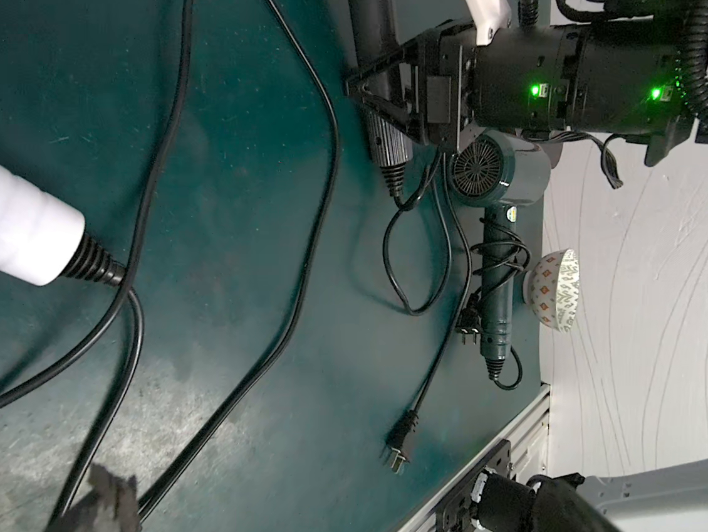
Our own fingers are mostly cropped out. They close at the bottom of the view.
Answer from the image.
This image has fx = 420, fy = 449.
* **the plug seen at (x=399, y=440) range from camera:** 15.7 in
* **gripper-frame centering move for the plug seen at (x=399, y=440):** 2.5 in right, 9.0 in down
